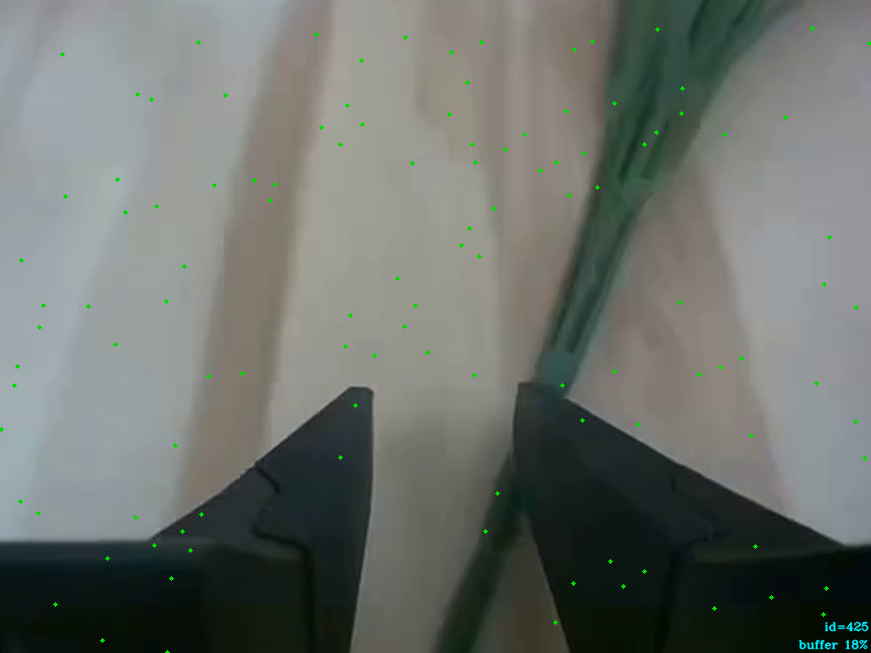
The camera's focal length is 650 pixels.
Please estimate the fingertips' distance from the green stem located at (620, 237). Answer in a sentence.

The green stem located at (620, 237) is 0.054 meters away.

